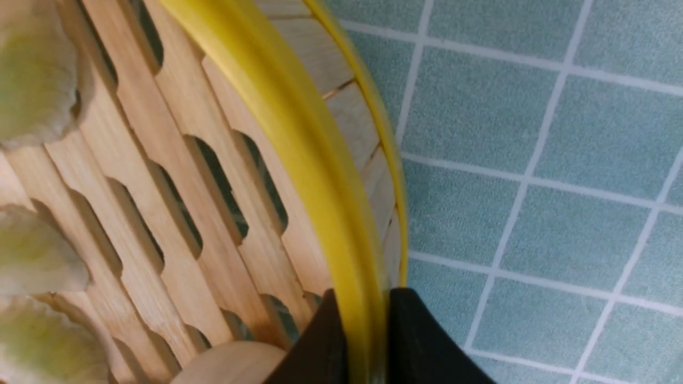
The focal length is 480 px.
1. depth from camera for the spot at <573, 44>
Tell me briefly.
Looks like 15.9 centimeters.
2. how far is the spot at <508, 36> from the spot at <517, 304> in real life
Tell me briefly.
Somewhere around 10.9 centimeters.
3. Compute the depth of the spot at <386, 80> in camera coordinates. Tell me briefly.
Its depth is about 17.4 centimeters.
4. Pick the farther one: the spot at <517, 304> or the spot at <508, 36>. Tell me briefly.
The spot at <517, 304> is more distant.
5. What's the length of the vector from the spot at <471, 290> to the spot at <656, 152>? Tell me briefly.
Roughly 8.5 centimeters.
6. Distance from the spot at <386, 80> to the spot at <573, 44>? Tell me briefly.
I get 6.2 centimeters.
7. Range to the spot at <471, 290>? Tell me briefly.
That's 20.5 centimeters.
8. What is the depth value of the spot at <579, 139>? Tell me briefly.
Approximately 17.1 centimeters.
